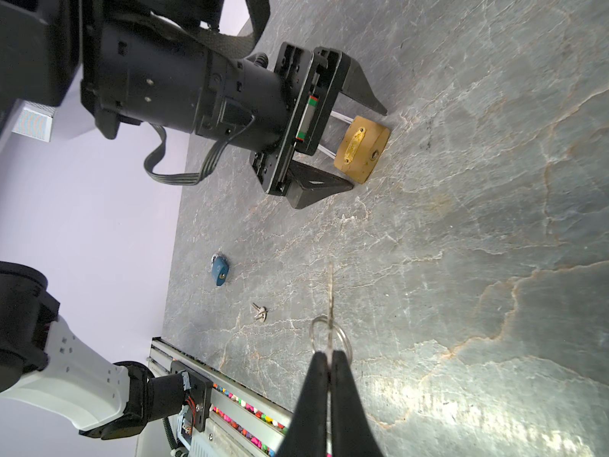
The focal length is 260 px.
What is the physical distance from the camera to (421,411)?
189 mm

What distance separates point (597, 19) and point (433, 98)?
0.337ft

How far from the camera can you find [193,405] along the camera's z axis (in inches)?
18.34

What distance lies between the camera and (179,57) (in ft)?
0.48

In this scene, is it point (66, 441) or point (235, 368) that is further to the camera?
point (66, 441)

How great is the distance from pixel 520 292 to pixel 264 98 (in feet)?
0.68

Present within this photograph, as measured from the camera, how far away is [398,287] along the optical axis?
217mm

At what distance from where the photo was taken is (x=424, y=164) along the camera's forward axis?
213 mm

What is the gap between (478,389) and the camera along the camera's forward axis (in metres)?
0.16

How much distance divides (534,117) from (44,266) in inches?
35.92

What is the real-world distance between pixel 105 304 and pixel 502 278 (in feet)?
2.78

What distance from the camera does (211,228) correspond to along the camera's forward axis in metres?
0.57

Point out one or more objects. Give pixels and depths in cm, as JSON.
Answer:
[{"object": "keyhole", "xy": [373, 155], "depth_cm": 24.9}, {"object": "key", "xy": [331, 301], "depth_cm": 26.4}, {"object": "blue padlock", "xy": [219, 269], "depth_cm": 47.4}, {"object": "marble-patterned table", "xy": [512, 198], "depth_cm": 16.0}]

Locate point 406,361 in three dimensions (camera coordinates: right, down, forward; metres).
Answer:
(0.083, 0.100, 0.202)

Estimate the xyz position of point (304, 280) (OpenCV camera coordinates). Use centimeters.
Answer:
(0.2, 5.9, 31.2)

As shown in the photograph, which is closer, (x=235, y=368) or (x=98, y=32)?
(x=98, y=32)

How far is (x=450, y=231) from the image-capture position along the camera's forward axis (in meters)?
0.19

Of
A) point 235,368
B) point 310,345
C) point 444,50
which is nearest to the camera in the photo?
point 444,50
